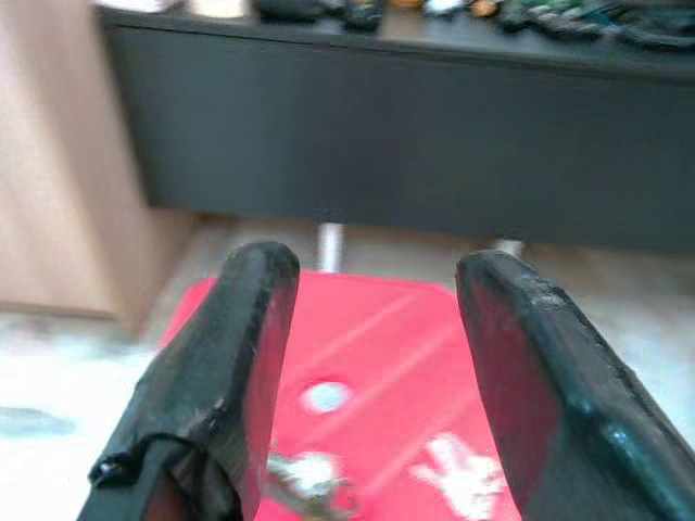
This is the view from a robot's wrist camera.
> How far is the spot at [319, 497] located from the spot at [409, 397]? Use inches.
3.9
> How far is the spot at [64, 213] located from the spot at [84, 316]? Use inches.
12.8
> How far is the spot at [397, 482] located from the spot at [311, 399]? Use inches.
3.2
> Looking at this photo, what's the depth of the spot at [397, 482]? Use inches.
10.6
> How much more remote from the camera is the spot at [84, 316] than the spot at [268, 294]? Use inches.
32.7
